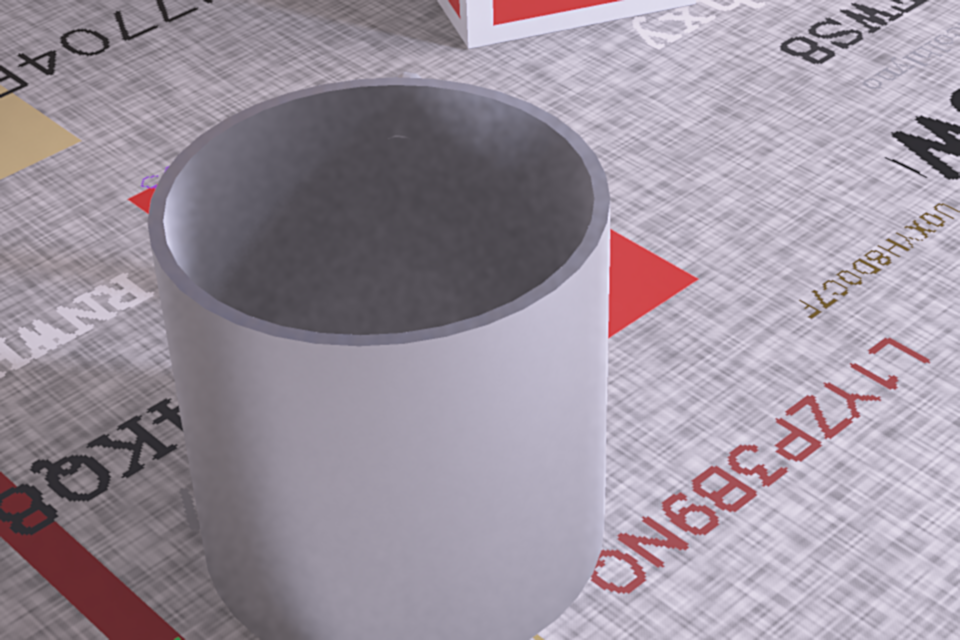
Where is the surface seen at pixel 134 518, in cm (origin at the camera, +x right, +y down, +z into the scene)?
(-7.6, 4.4, 40.9)

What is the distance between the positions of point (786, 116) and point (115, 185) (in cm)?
18.9

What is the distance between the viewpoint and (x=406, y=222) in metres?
0.405

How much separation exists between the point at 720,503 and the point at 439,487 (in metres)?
0.090

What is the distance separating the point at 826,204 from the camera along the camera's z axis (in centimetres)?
49.3

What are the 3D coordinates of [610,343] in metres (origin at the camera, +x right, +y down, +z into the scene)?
(0.032, 0.006, 0.451)

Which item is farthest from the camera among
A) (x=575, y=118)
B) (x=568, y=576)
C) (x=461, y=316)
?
(x=575, y=118)

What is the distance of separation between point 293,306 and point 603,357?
3.21 inches

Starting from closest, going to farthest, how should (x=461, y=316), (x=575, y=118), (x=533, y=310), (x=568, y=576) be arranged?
1. (x=533, y=310)
2. (x=568, y=576)
3. (x=461, y=316)
4. (x=575, y=118)

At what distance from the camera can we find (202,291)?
0.331m

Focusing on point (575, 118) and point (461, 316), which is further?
point (575, 118)

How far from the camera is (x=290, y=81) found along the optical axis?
21.61 inches

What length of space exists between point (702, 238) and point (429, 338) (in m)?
0.179

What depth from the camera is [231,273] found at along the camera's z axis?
1.280 feet

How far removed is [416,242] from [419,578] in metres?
0.085

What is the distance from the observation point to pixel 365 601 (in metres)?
0.358

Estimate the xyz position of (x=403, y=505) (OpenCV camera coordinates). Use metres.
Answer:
(-0.014, 0.034, 0.342)

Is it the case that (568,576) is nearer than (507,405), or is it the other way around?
(507,405)

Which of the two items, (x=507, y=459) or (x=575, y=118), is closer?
(x=507, y=459)

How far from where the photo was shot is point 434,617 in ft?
1.187

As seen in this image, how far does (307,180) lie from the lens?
15.46 inches

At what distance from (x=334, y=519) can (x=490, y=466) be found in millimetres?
31

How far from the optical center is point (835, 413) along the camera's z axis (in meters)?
0.429
